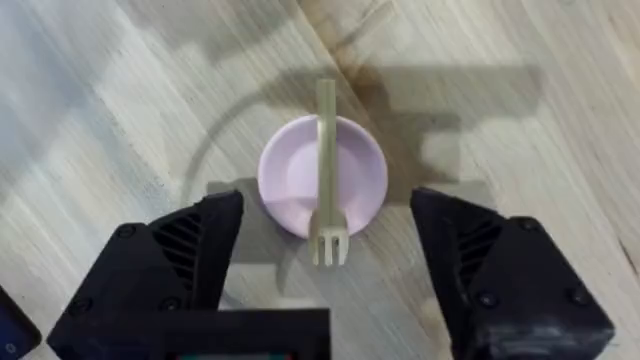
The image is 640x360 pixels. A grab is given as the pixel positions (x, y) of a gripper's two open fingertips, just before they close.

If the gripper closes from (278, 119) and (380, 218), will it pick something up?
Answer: Yes

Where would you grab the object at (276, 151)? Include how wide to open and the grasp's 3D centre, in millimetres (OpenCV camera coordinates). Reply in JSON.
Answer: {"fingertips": [[255, 155], [390, 198]], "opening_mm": 90, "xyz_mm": [-1, 1, 231]}

